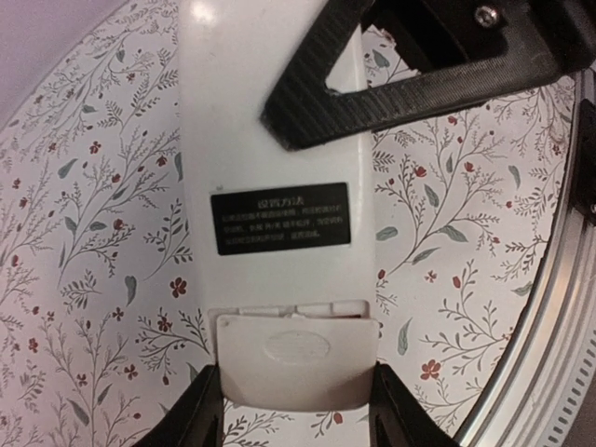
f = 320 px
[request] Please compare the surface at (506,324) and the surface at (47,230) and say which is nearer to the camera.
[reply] the surface at (506,324)
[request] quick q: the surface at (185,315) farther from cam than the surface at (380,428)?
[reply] yes
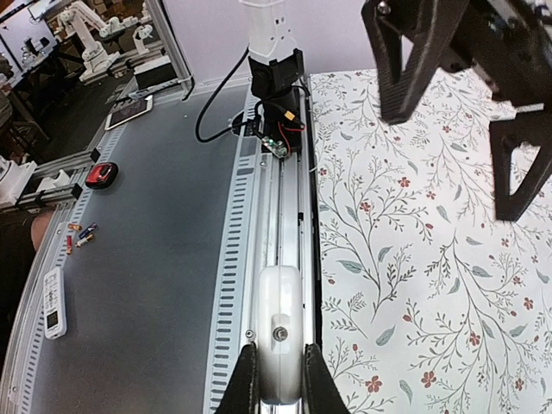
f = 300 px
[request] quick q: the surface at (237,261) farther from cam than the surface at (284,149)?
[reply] no
